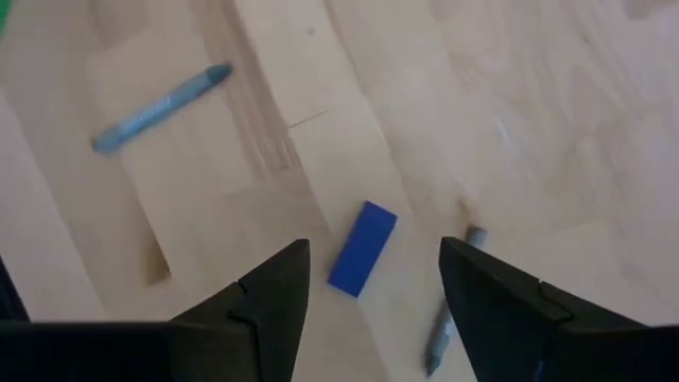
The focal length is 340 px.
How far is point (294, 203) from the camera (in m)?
0.190
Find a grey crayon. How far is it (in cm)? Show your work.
Position in the image: (194, 88)
Endpoints: (94, 151), (228, 65)
Span in pixels = √((228 - 94)² + (151 - 65)²) = 159 px
Actual span ≈ 9.0 cm
Distance = focal length · actual span / span in pixels = 340 · 9.0 / 159 = 19.2 cm
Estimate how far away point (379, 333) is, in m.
0.194
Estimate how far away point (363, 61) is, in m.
0.183
